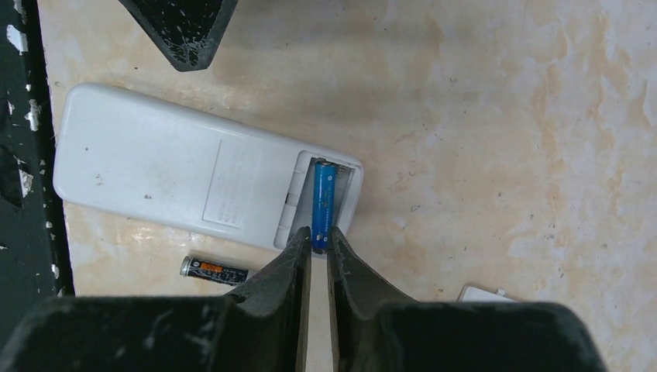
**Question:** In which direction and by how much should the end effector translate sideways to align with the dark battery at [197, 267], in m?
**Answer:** Left 0.062 m.

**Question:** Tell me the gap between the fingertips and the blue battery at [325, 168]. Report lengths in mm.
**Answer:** 30 mm.

